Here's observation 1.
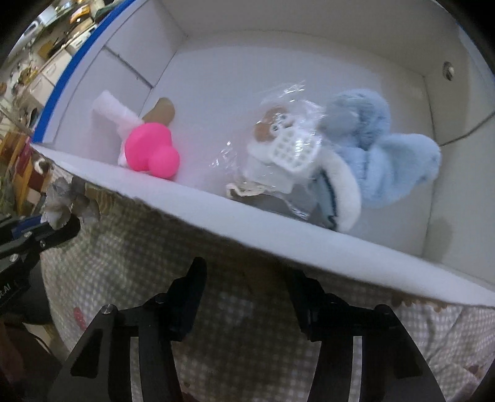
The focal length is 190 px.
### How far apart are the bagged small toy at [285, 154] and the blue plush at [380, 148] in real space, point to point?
6.3 cm

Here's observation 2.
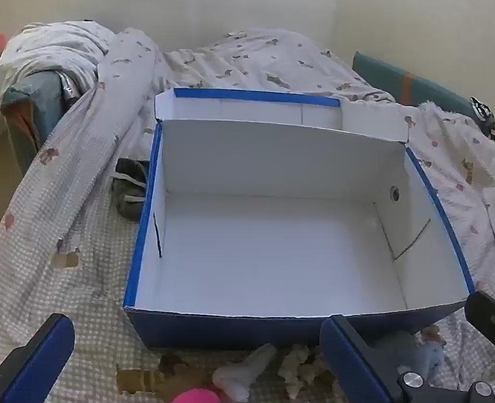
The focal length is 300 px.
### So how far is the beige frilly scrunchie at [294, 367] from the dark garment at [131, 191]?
34.2 cm

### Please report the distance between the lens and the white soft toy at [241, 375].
23.1 cm

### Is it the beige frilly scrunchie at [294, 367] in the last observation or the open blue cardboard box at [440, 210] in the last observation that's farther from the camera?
the open blue cardboard box

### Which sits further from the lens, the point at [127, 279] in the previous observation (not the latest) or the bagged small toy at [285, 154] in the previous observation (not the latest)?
the point at [127, 279] in the previous observation (not the latest)

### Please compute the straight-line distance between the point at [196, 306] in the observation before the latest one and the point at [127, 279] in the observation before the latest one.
7.6 cm

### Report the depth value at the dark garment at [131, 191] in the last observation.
43.3 cm

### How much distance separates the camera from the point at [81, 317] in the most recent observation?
26.8 cm

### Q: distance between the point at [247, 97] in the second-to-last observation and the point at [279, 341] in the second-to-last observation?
18.3 cm

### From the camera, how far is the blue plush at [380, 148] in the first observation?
8.6 cm

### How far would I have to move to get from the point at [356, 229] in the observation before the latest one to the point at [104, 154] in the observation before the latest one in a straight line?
23.3 cm

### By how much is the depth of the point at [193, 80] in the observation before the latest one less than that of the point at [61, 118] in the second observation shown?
39.3 cm

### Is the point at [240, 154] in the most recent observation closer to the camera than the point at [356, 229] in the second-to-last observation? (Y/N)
N

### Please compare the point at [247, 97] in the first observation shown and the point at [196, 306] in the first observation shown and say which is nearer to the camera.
the point at [196, 306] in the first observation shown

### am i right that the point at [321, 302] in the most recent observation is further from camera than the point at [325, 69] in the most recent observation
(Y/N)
N

